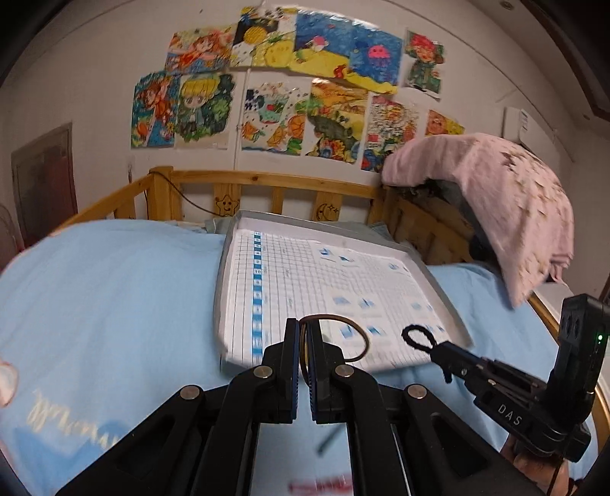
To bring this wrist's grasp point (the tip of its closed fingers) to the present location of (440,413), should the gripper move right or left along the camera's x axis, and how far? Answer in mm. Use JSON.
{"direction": "right", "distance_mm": 43}

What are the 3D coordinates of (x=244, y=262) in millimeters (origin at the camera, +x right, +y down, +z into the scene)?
(-76, -4, 305)

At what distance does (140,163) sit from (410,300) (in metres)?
1.199

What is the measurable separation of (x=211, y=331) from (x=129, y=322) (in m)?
0.091

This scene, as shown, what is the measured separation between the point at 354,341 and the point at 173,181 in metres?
0.990

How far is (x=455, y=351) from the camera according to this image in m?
0.151

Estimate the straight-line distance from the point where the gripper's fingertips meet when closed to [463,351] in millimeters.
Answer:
142

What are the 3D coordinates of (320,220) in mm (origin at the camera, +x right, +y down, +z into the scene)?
(83, -209, 1064)

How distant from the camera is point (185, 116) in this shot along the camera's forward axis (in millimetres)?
780

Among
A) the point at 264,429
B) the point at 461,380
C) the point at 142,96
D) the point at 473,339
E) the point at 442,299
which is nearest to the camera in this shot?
the point at 264,429

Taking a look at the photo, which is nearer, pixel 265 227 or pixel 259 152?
pixel 265 227

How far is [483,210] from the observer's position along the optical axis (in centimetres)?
43.6

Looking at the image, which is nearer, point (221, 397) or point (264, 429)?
point (221, 397)

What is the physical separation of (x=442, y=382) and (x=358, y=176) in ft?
3.190

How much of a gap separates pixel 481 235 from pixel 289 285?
0.525 meters

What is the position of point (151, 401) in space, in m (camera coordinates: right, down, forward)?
(-0.136, 0.122, 0.154)

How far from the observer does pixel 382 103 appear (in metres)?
0.839

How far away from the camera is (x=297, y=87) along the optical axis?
2.561 ft

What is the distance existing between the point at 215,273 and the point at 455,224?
73.3cm

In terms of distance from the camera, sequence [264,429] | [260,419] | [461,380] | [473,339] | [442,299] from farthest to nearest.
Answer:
[442,299] → [473,339] → [461,380] → [264,429] → [260,419]

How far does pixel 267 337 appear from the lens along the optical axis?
0.240 metres

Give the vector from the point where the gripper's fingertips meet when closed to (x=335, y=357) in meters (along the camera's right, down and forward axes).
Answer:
(0.014, 0.003, -0.039)

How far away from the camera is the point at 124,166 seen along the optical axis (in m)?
0.836

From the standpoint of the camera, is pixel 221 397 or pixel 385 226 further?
pixel 385 226

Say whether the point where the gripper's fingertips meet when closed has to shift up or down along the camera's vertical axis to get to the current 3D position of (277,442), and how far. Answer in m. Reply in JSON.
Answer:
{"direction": "down", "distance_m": 0.126}

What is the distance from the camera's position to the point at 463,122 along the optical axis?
87.7 cm

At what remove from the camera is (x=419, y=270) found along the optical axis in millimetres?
419
